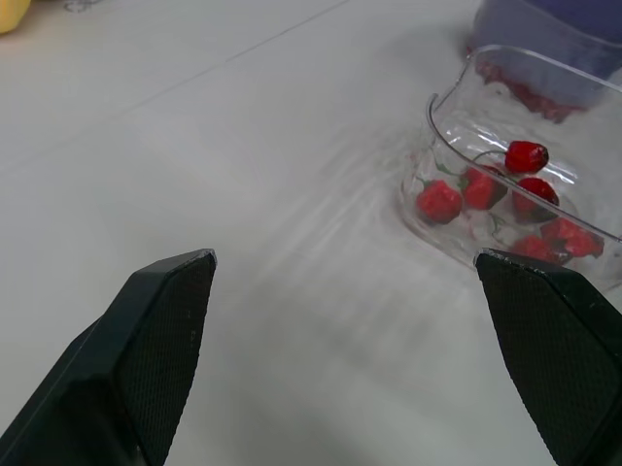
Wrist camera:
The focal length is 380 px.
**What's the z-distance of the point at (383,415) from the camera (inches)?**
6.9 in.

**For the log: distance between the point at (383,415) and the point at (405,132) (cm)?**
21.8 cm.

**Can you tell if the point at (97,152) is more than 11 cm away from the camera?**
Yes.

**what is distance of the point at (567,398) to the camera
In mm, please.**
66 mm.

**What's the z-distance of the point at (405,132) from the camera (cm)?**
31.2 cm.

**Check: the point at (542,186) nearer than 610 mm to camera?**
Yes.

